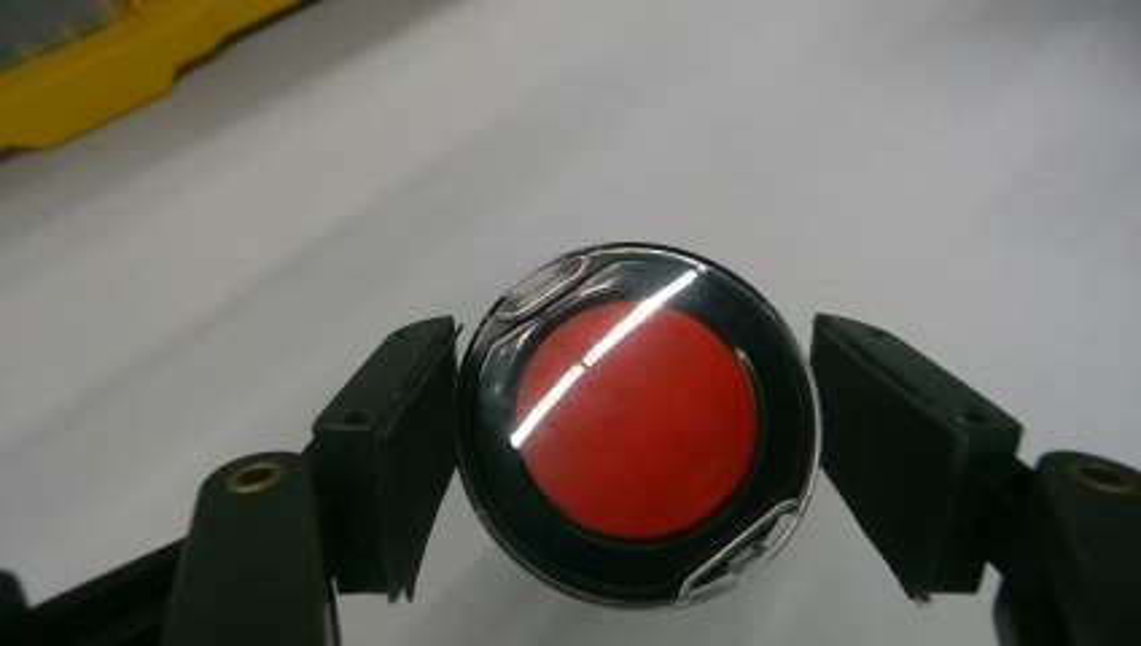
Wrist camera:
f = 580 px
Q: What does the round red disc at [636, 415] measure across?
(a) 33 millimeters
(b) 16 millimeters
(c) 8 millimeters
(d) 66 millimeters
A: (a)
